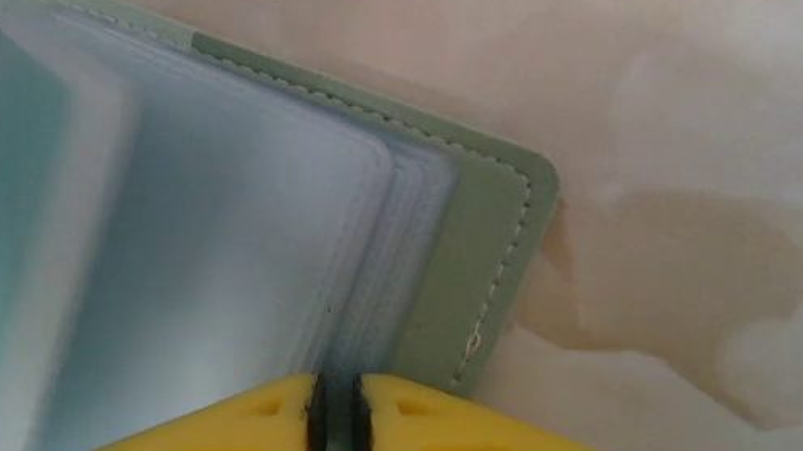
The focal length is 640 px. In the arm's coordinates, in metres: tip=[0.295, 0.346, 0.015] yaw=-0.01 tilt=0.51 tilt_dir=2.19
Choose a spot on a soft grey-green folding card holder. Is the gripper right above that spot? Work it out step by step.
Soft grey-green folding card holder: pixel (486, 252)
Spot straight below the gripper: (341, 403)
Error right in the picture ≈ 0.021 m
Error up in the picture ≈ 0.023 m
Picture right, in the arm's axes = (cos(yaw), sin(yaw)) = (cos(-0.01), sin(-0.01)) = (1.000, -0.010)
Picture up, in the arm's axes = (-sin(yaw), cos(yaw)) = (0.010, 1.000)
Move = error right × picture right + error up × picture up = 0.021 × (1.000, -0.010) + 0.023 × (0.010, 1.000) = (0.021, 0.023) m
Target = tip + move = (0.295, 0.346) + (0.021, 0.023) = (0.316, 0.369) m
Distance to move = √(0.021² + 0.023²) = 0.031 m
Lined up (within 0.02 m)? 0.031 ≥ 0.02, so no
